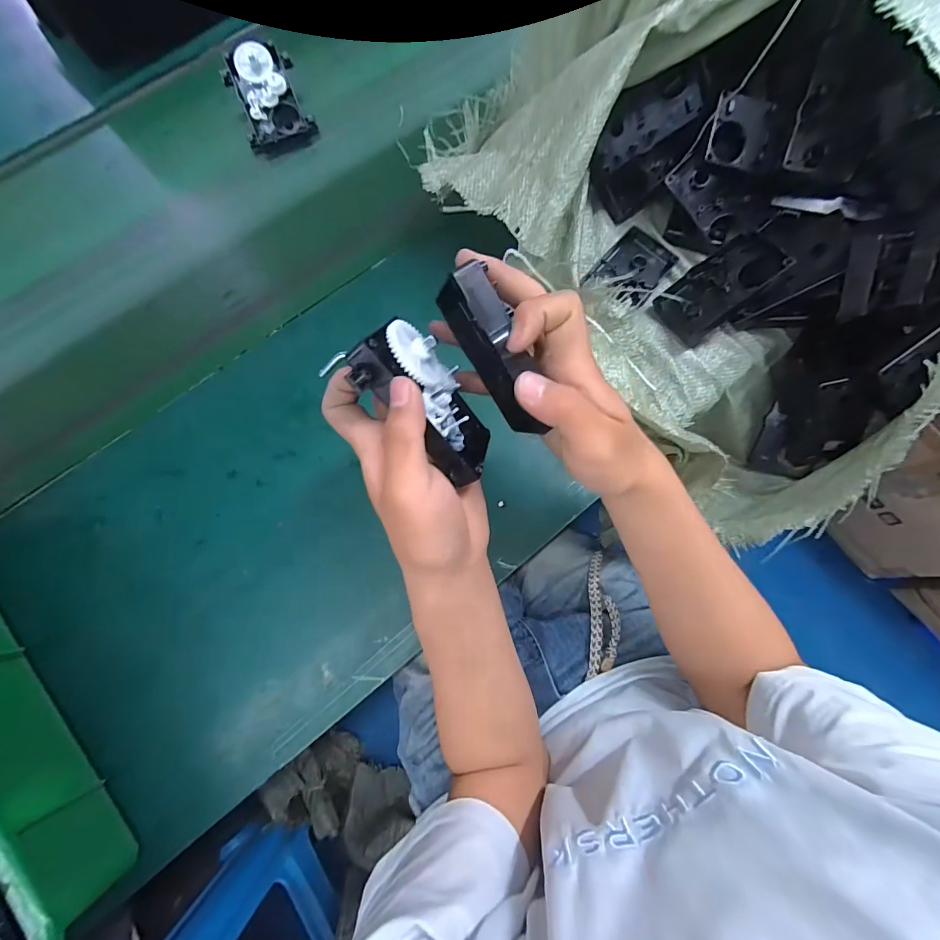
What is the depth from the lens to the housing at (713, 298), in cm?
40.3
